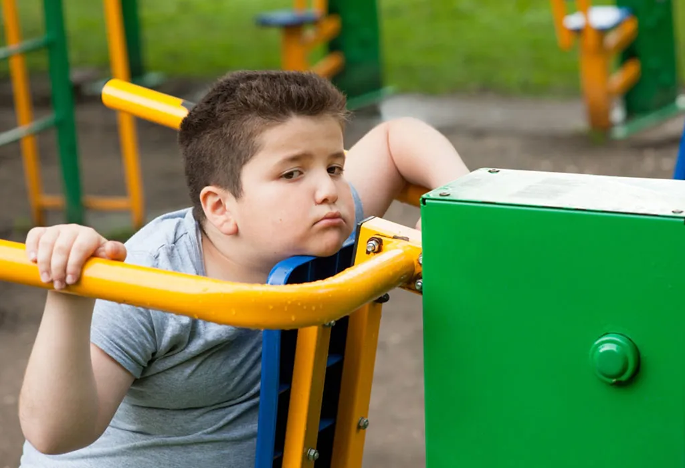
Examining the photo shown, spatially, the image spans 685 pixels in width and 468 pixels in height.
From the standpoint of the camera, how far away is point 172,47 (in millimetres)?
16609

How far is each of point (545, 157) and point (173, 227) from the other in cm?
739

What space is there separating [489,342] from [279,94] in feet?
2.22

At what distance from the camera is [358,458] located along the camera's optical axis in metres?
3.01

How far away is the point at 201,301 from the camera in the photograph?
2.18 m

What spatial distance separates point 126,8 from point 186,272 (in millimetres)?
10714

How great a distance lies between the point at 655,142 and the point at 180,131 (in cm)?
797

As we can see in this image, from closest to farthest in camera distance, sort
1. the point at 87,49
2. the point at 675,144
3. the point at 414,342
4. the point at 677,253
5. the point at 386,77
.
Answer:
the point at 677,253 < the point at 414,342 < the point at 675,144 < the point at 386,77 < the point at 87,49

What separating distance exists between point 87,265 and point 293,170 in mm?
539

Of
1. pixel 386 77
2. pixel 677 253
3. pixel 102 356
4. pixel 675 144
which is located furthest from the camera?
pixel 386 77

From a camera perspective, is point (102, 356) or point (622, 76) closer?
point (102, 356)

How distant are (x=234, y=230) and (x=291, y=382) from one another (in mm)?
309

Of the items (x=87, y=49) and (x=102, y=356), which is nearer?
(x=102, y=356)

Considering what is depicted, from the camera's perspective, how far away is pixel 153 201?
377 inches

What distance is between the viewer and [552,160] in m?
10.3

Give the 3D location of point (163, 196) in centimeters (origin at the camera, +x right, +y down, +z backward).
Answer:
(-81, -17, -975)

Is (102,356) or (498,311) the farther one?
(102,356)

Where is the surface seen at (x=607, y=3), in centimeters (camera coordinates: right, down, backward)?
(207, -180, -1681)

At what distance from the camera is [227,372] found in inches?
119

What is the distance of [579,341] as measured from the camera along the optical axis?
224cm

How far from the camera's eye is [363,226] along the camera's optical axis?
266 cm

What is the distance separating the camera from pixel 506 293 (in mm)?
2289

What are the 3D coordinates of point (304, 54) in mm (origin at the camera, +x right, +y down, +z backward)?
(-204, -972, -11664)
